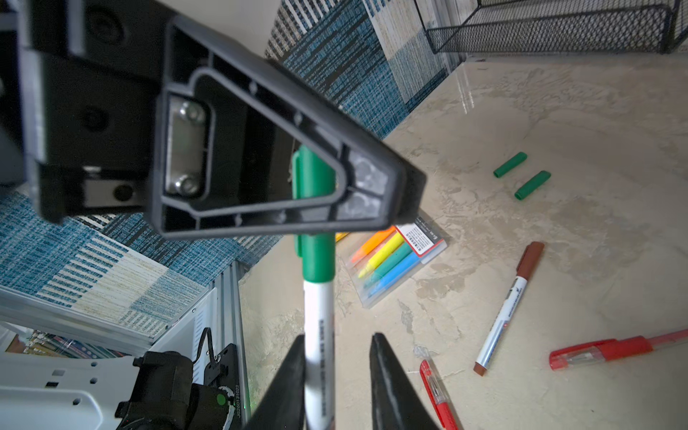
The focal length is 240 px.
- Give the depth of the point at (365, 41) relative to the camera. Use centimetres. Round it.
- Looks like 52 centimetres.
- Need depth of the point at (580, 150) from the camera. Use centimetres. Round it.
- Somewhere near 30 centimetres.
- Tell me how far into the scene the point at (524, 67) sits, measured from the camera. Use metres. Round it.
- 0.44 metres, roughly.
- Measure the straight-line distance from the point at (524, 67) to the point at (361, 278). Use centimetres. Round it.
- That's roughly 46 centimetres.
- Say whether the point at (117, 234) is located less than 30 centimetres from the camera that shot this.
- No
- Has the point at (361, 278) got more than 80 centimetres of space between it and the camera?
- No
